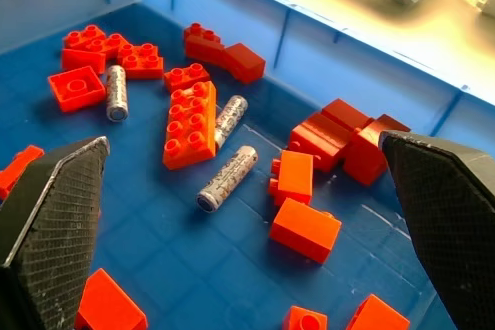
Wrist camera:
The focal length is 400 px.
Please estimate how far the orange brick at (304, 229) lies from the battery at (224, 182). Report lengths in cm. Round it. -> ~5 cm
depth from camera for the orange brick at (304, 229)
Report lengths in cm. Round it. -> Its depth is about 19 cm.
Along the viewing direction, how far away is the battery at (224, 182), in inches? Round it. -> It's about 8 in away.
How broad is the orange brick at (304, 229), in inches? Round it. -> 1 in, roughly.
